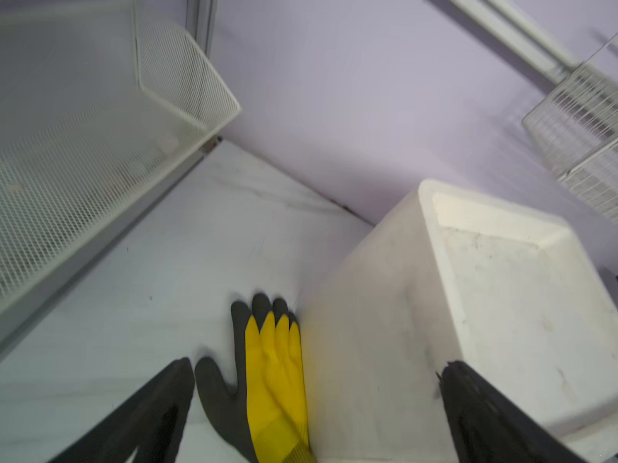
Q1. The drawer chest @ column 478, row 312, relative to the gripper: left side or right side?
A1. right

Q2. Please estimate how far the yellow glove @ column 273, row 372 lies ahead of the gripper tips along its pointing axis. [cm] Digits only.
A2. 15.6

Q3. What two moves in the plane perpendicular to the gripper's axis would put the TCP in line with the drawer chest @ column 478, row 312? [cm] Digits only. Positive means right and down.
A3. 13.1, 6.8

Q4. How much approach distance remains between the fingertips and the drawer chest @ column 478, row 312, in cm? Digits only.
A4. 10.1

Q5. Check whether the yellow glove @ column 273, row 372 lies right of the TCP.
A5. nope

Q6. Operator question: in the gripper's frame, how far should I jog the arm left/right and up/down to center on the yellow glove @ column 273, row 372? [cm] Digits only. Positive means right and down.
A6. -6.2, 21.7

